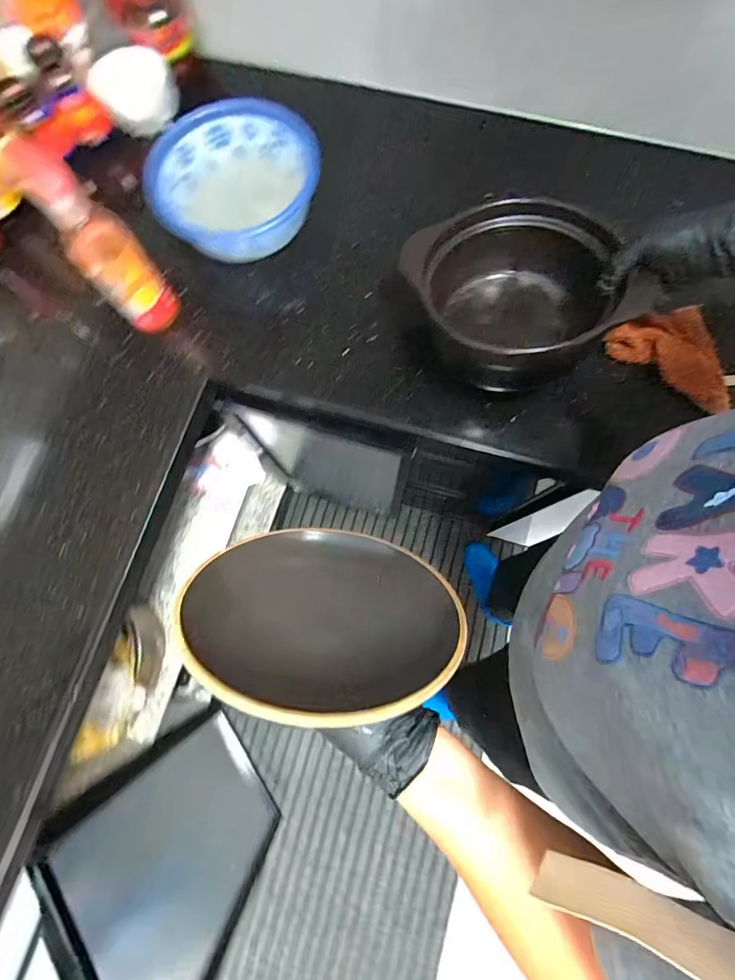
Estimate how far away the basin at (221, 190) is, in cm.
64.6
